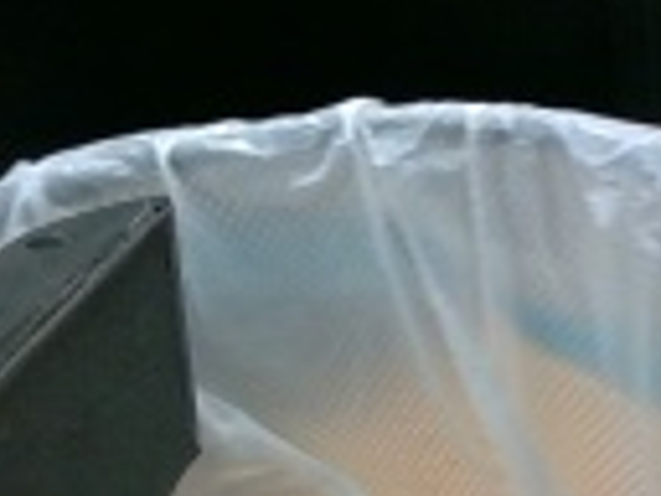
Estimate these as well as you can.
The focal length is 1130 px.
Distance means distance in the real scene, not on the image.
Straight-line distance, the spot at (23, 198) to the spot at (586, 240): 14 cm.
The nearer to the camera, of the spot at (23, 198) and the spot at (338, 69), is the spot at (23, 198).
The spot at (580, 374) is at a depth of 28 cm.
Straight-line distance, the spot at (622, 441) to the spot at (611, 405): 1 cm.
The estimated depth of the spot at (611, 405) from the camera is 28 cm.
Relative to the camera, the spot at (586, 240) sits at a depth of 27 cm.
